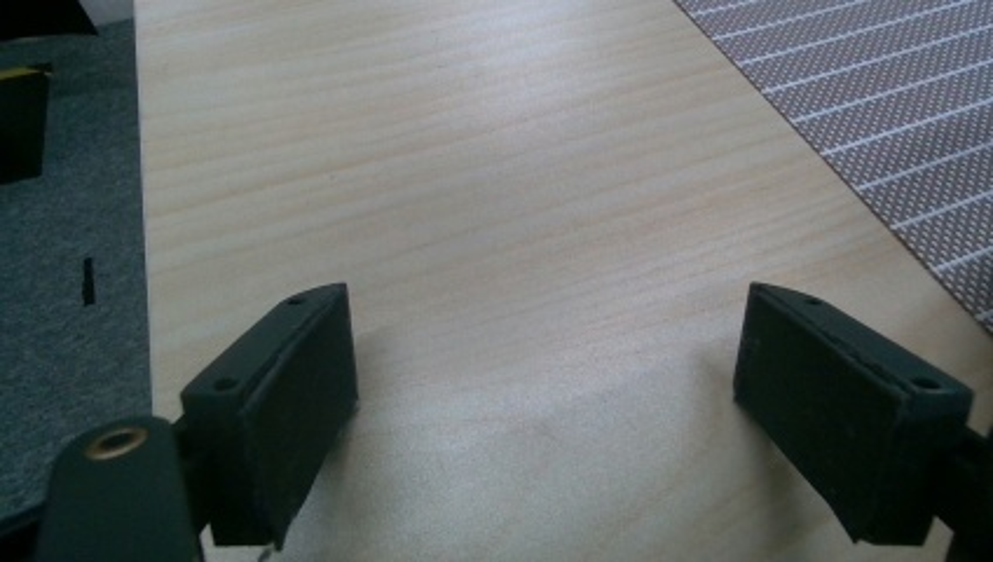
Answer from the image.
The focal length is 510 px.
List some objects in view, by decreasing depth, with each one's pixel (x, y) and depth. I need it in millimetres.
black plastic object: [24, 92], 1113 mm
gray woven placemat: [895, 97], 145 mm
black plastic object: [877, 429], 64 mm
black plastic object: [265, 415], 64 mm
black plastic object: [118, 490], 50 mm

